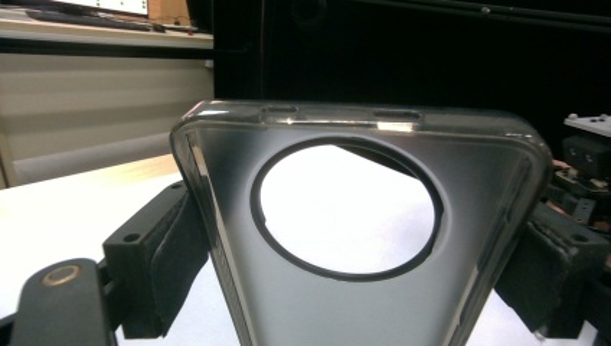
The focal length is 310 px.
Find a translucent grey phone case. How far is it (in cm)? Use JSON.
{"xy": [474, 153], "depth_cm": 6.3}
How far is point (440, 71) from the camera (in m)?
1.120
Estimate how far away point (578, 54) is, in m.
0.852
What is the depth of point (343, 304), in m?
0.088
